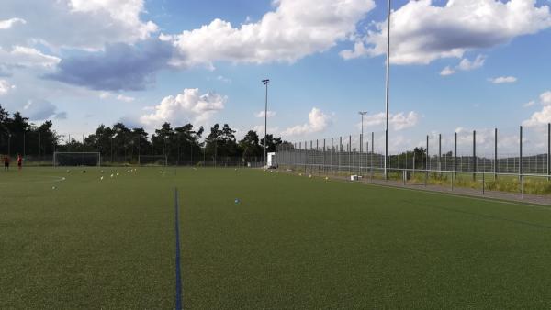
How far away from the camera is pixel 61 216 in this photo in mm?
10727

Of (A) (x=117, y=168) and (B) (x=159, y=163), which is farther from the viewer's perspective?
(B) (x=159, y=163)

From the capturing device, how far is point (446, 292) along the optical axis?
4.84m

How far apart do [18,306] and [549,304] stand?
5.06 m

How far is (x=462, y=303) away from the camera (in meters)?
4.50

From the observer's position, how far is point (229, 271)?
5.64m

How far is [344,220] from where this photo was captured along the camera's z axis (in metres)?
10.2

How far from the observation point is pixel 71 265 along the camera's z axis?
596cm

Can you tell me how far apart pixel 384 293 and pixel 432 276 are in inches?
39.6

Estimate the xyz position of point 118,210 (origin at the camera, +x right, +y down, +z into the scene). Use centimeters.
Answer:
(-405, 144, 1197)

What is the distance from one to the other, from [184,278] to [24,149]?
7941 centimetres

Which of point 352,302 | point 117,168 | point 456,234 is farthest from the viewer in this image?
point 117,168

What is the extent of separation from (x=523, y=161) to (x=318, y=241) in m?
16.8

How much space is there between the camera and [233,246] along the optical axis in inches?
282

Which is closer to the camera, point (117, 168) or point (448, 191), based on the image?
point (448, 191)

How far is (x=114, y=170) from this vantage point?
49.7 metres

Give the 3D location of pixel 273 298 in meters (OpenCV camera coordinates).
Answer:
(-0.02, 1.42, 4.59)

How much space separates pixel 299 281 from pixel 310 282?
13 centimetres

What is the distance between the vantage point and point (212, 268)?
5797mm

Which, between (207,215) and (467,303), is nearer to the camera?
(467,303)

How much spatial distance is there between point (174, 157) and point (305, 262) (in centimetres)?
7193

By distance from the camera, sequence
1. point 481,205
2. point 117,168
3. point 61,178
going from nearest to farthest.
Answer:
point 481,205, point 61,178, point 117,168

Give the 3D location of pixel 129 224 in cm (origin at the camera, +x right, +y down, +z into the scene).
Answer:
(-300, 143, 953)
